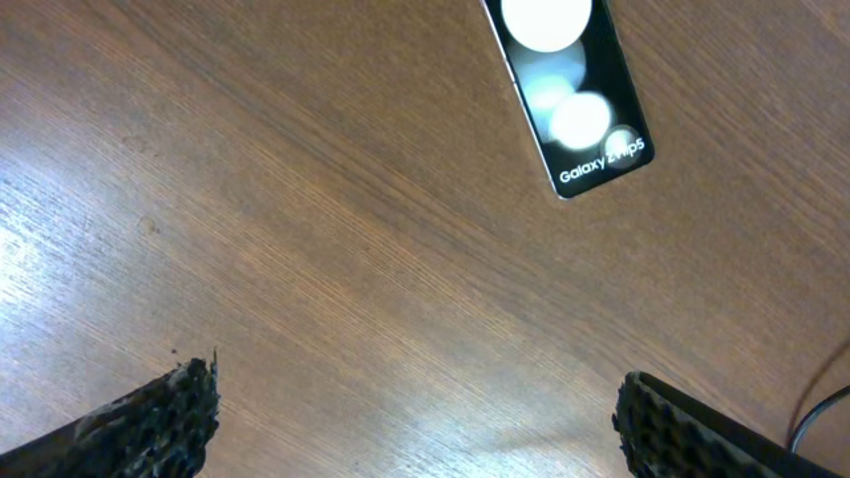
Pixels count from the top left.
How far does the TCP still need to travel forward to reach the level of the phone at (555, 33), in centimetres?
22.4 cm
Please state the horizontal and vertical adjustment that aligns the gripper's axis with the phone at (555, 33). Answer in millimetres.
81 mm right, then 70 mm up
